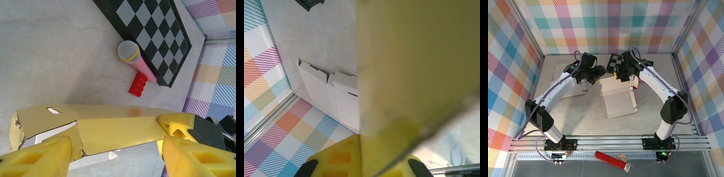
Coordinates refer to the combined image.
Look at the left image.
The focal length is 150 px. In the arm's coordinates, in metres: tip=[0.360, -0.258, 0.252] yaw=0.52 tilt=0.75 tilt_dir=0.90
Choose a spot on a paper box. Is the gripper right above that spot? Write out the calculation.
Paper box: pixel (118, 126)
Spot straight below the gripper: (98, 131)
Gap right in the image ≈ 0.021 m
Gap up in the image ≈ -0.003 m
Image right, in the arm's axes = (cos(yaw), sin(yaw)) = (cos(0.52), sin(0.52)) = (0.868, 0.497)
Image up, in the arm's axes = (-sin(yaw), cos(yaw)) = (-0.497, 0.868)
Move = gap right * image right + gap up * image up = 0.021 * (0.868, 0.497) + (-0.003) * (-0.497, 0.868) = (0.020, 0.008) m
Target = tip + move = (0.360, -0.258) + (0.020, 0.008) = (0.380, -0.250) m
Distance to move = sqrt(0.020^2 + 0.008^2) = 0.022 m
Lined up (within 0.02 m)? 0.022 >= 0.02, so no
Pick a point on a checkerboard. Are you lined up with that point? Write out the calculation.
Checkerboard: pixel (155, 33)
Spot straight below the gripper: (98, 131)
Gap right in the image ≈ 0.285 m
Gap up in the image ≈ 0.120 m
Image right, in the arm's axes = (cos(yaw), sin(yaw)) = (cos(0.52), sin(0.52)) = (0.868, 0.497)
Image up, in the arm's axes = (-sin(yaw), cos(yaw)) = (-0.497, 0.868)
Move = gap right * image right + gap up * image up = 0.285 * (0.868, 0.497) + 0.120 * (-0.497, 0.868) = (0.188, 0.246) m
Target = tip + move = (0.360, -0.258) + (0.188, 0.246) = (0.548, -0.012) m
Distance to move = sqrt(0.188^2 + 0.246^2) = 0.310 m
Lined up (within 0.02 m)? 0.310 >= 0.02, so no
